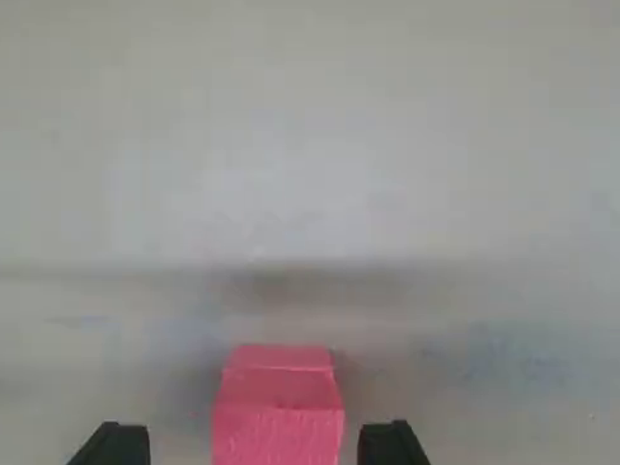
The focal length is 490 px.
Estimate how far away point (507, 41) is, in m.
0.323
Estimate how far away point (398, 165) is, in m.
0.330
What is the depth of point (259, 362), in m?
0.301
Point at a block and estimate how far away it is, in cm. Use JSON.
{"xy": [277, 424], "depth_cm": 21.9}
